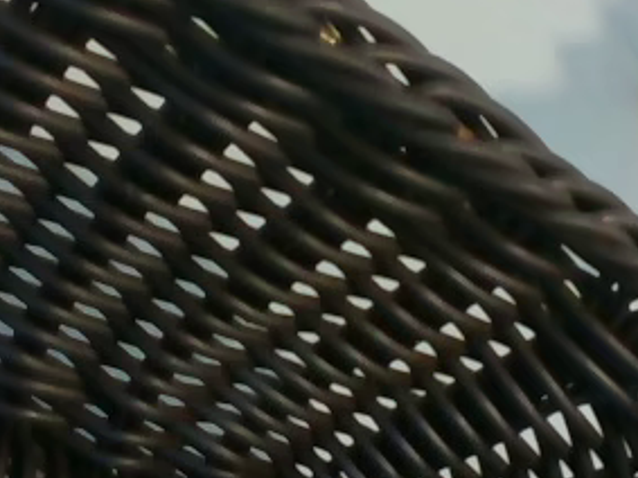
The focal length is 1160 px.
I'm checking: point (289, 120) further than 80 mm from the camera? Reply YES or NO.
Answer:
YES
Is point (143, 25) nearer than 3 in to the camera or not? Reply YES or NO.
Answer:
NO
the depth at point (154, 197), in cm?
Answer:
21.2 cm
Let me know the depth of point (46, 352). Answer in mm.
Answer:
242 mm
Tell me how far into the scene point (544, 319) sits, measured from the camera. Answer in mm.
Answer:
203 mm
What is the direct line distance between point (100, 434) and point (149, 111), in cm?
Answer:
8.6 cm
